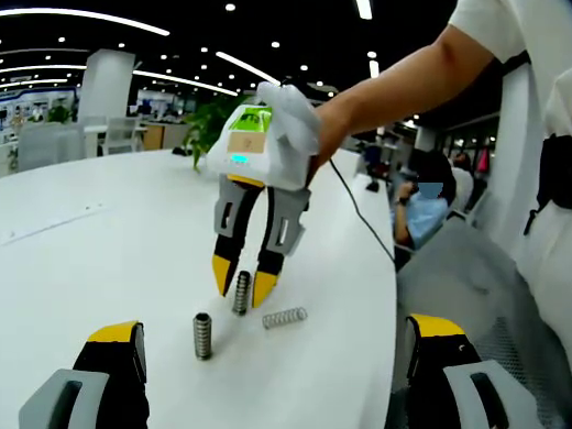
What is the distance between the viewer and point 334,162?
1596 mm

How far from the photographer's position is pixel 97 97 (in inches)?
136.10

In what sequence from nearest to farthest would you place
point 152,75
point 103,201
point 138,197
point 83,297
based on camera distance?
point 83,297
point 103,201
point 138,197
point 152,75

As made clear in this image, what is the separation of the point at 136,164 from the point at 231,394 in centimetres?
91.5

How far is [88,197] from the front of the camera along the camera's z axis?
0.426 metres

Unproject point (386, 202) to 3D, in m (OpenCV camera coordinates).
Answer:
(0.464, -0.053, 1.002)

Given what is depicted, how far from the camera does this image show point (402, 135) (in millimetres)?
5570

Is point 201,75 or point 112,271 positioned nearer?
point 112,271

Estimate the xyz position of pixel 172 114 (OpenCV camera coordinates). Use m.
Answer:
(-3.111, -2.775, 5.472)

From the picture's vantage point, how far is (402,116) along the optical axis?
0.251m

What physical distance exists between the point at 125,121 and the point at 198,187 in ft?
8.756

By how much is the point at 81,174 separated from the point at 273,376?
83.5 cm

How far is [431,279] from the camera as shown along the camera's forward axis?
1.062 feet

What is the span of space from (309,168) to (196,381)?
0.736ft

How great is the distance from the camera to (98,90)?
134.56 inches

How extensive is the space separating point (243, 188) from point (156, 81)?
6.797 m

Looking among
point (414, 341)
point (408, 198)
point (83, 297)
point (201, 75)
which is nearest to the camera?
point (414, 341)

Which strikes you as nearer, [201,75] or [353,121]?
[353,121]

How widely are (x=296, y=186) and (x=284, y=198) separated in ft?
0.099

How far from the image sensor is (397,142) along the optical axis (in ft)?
17.707

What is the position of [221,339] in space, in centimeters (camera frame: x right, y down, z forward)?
(-6.6, 13.2, 21.4)

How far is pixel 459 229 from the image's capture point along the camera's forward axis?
0.332 m

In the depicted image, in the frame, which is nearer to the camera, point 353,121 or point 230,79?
point 353,121
